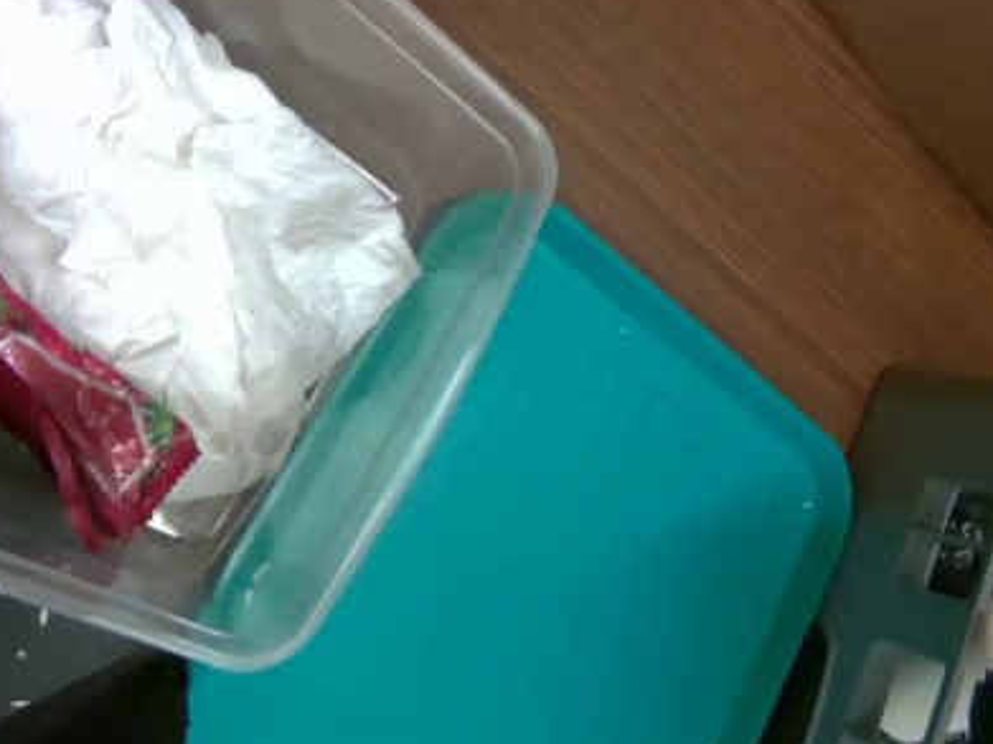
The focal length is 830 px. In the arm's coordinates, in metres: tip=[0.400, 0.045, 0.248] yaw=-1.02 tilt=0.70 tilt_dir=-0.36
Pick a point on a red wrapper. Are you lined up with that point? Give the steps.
Red wrapper: pixel (113, 443)
Spot straight below the gripper: (213, 466)
Offset right in the image ~ -0.032 m
Offset up in the image ~ 0.010 m
Image right, in the arm's axes = (cos(yaw), sin(yaw)) = (cos(-1.02), sin(-1.02)) = (0.523, -0.852)
Image up, in the arm's axes = (-sin(yaw), cos(yaw)) = (0.852, 0.523)
Move = offset right * image right + offset up * image up = -0.032 * (0.523, -0.852) + 0.010 * (0.852, 0.523) = (-0.008, 0.032) m
New position = tip + move = (0.400, 0.045) + (-0.008, 0.032) = (0.392, 0.077) m
Length of the move = sqrt((-0.008)**2 + 0.032**2) = 0.033 m
Lined up (within 0.02 m)? 0.033 >= 0.02, so no
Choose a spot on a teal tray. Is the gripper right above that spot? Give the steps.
Teal tray: pixel (514, 709)
Spot straight below the gripper: (213, 466)
Offset right in the image ~ 0.134 m
Offset up in the image ~ -0.127 m
Image right, in the arm's axes = (cos(yaw), sin(yaw)) = (cos(-1.02), sin(-1.02)) = (0.523, -0.852)
Image up, in the arm's axes = (-sin(yaw), cos(yaw)) = (0.852, 0.523)
Move = offset right * image right + offset up * image up = 0.134 * (0.523, -0.852) + (-0.127) * (0.852, 0.523) = (-0.038, -0.181) m
New position = tip + move = (0.400, 0.045) + (-0.038, -0.181) = (0.362, -0.136) m
Length of the move = sqrt((-0.038)**2 + (-0.181)**2) = 0.185 m
Lined up (within 0.02 m)? 0.185 >= 0.02, so no
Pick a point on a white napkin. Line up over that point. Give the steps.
White napkin: pixel (176, 219)
Spot straight below the gripper: (213, 466)
Offset right in the image ~ -0.013 m
Offset up in the image ~ 0.083 m
Image right, in the arm's axes = (cos(yaw), sin(yaw)) = (cos(-1.02), sin(-1.02)) = (0.523, -0.852)
Image up, in the arm's axes = (-sin(yaw), cos(yaw)) = (0.852, 0.523)
Move = offset right * image right + offset up * image up = -0.013 * (0.523, -0.852) + 0.083 * (0.852, 0.523) = (0.064, 0.054) m
New position = tip + move = (0.400, 0.045) + (0.064, 0.054) = (0.464, 0.099) m
Length of the move = sqrt(0.064**2 + 0.054**2) = 0.084 m
Lined up already (within 0.02 m)? 0.084 >= 0.02, so no
